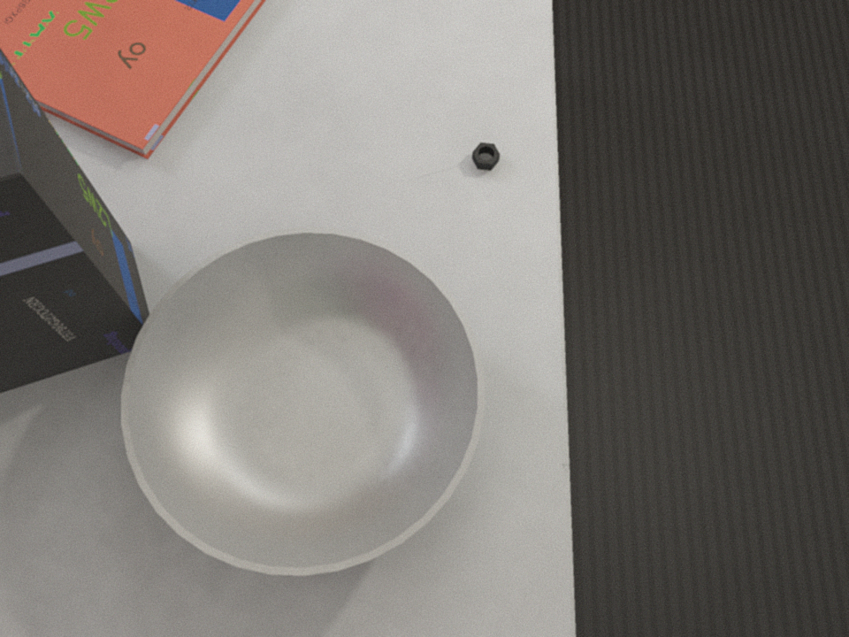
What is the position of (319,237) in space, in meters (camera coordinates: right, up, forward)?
(-0.048, 0.037, 0.382)

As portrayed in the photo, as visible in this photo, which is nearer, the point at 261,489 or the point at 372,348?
the point at 261,489

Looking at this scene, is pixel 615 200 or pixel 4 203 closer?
pixel 4 203

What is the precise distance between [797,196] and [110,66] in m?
1.02

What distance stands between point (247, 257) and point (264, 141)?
0.299 ft

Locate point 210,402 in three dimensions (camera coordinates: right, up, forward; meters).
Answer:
(-0.099, -0.039, 0.382)

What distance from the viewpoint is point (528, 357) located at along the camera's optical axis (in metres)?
0.40

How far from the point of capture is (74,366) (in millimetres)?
391

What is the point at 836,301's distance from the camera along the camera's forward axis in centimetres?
112.8

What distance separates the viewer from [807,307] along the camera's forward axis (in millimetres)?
1124

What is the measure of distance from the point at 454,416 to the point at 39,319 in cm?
17.9

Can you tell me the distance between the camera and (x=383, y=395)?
1.275ft

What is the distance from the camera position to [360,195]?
43.3 centimetres

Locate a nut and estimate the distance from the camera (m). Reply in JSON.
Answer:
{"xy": [486, 149], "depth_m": 0.441}

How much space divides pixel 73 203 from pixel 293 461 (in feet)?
0.47

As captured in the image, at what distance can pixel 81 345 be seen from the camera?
1.229ft

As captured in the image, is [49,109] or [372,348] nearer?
[372,348]

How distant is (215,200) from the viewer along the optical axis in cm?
43.0
